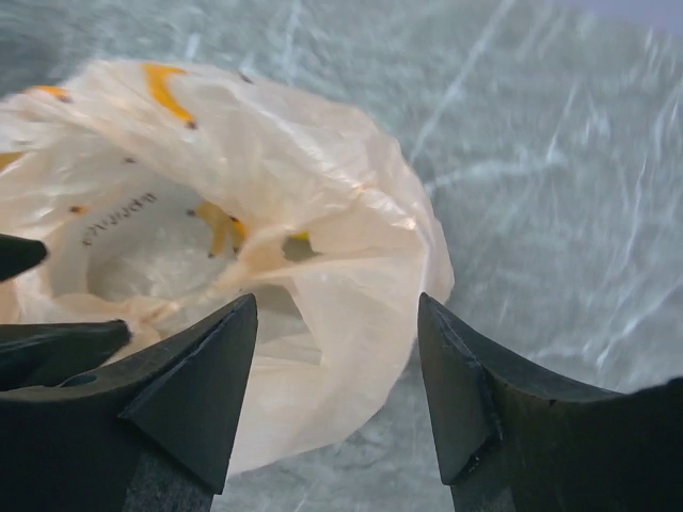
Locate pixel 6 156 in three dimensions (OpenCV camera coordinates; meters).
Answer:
(-0.202, -0.058, 0.245)

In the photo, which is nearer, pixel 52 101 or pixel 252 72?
pixel 52 101

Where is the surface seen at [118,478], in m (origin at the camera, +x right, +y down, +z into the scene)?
(-0.037, 0.036, 0.066)

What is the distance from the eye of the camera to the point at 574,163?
0.419 meters

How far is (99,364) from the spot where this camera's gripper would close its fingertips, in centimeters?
11.6

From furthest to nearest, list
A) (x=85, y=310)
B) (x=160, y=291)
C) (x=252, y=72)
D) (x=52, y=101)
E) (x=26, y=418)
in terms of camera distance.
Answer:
(x=252, y=72), (x=160, y=291), (x=85, y=310), (x=52, y=101), (x=26, y=418)

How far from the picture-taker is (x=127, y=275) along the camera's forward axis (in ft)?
1.194

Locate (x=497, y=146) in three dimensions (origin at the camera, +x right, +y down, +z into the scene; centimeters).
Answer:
(14.8, -10.8, 41.9)

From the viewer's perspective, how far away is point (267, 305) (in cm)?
35.8

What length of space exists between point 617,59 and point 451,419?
0.517m

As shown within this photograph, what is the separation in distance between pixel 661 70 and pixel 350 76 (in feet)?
1.122

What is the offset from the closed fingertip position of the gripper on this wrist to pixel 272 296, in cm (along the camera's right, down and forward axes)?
(-6.1, 1.7, 20.9)

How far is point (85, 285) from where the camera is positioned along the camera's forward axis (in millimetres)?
346

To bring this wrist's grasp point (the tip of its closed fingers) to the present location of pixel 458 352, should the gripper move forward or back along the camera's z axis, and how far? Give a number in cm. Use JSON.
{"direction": "back", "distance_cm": 5.7}

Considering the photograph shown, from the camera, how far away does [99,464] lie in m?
0.061

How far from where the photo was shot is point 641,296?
1.265ft

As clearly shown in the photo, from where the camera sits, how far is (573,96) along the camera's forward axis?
1.443ft

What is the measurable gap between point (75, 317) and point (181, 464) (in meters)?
0.258

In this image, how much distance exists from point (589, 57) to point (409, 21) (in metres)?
0.202

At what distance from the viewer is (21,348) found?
0.149m

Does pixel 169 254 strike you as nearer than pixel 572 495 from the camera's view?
No

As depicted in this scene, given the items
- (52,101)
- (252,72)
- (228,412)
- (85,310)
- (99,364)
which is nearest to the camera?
(228,412)

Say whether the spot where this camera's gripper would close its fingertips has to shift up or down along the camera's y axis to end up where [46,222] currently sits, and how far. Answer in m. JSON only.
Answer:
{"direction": "up", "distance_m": 0.040}

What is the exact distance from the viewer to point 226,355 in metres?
0.114

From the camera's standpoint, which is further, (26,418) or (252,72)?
(252,72)

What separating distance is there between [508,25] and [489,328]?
13.23 inches

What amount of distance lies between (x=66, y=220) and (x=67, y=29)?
0.857 ft
